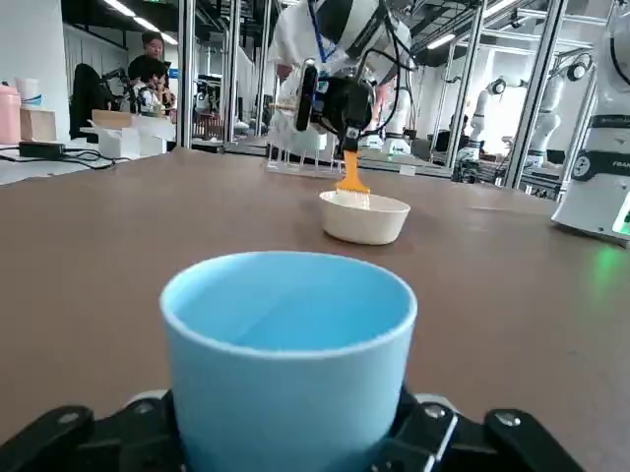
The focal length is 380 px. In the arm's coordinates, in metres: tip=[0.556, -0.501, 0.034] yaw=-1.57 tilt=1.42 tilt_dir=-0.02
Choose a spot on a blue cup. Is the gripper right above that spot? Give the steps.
Blue cup: at (289, 343)
Going straight down, the gripper lands at: (289, 441)
Error right in the image ≈ -0.003 m
Error up in the image ≈ -0.012 m, after correcting for the viewing angle (in raw pixels, the point is above the landing spot)
Image right, in the arm's axes = (cos(yaw), sin(yaw)) = (cos(-1.57), sin(-1.57)) = (0.001, -1.000)
Image up, in the arm's axes = (-sin(yaw), cos(yaw)) = (1.000, 0.001)
Move = error right × image right + error up × image up = -0.003 × (0.001, -1.000) + (-0.012) × (1.000, 0.001) = (-0.012, 0.003) m
New position = tip + move = (0.556, -0.501) + (-0.012, 0.003) = (0.544, -0.498) m
Distance to move = √((-0.012)² + 0.003²) = 0.012 m
Lined up (within 0.02 m)? 0.012 < 0.02, so yes
